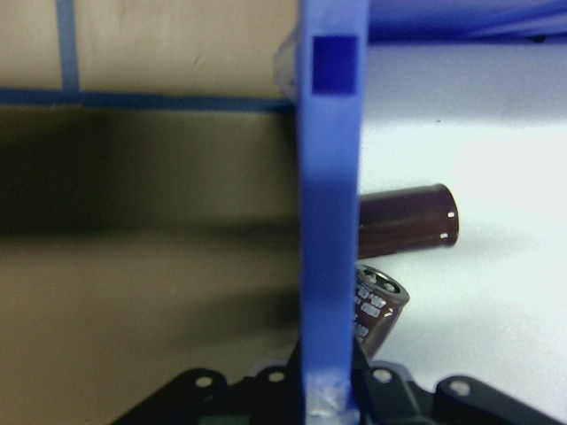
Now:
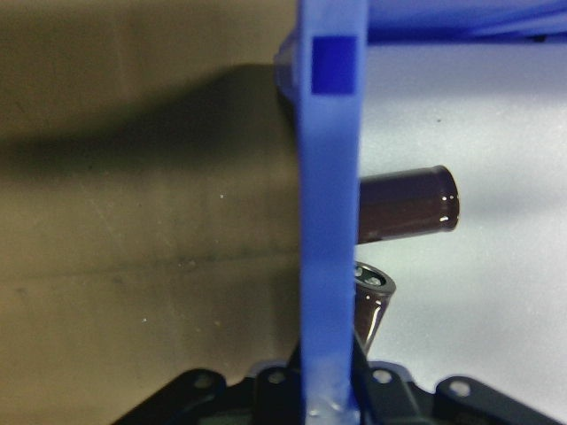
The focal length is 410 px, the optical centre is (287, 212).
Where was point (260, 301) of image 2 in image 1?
hidden
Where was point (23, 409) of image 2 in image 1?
out of view
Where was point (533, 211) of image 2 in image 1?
out of view
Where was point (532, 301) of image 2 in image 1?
out of view
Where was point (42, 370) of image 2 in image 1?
out of view
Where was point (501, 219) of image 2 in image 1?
out of view
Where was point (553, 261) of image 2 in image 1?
out of view
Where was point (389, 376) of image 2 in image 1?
on the gripper
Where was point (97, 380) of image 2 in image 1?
out of view
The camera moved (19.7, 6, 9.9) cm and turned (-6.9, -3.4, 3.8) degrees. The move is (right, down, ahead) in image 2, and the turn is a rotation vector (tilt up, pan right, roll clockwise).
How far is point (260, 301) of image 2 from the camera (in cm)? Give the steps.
Match in image 1: hidden, so can't triangulate
Depth ≈ 28.1 cm
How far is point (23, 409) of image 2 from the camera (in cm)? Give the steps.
Match in image 1: out of view, so can't triangulate
Depth ≈ 28.1 cm
